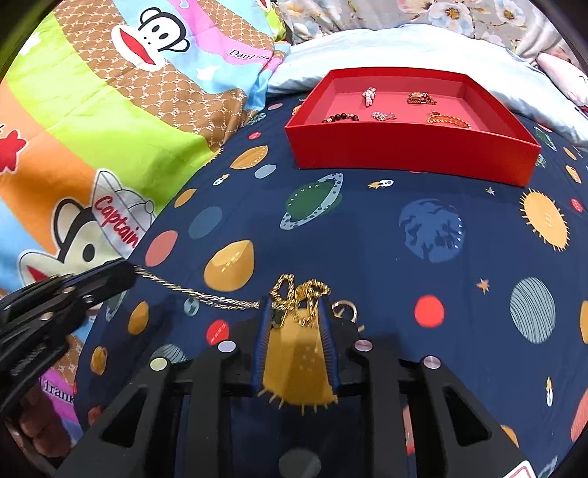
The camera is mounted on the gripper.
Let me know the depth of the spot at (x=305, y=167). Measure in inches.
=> 8.4 inches
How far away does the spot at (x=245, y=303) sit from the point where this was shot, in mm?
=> 152 millimeters
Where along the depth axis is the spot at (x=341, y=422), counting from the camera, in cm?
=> 9.4 centimeters
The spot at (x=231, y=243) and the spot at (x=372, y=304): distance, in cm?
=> 12.3 centimeters
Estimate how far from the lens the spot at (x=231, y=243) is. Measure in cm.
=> 18.8 centimeters
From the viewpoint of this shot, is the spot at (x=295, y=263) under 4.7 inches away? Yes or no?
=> no
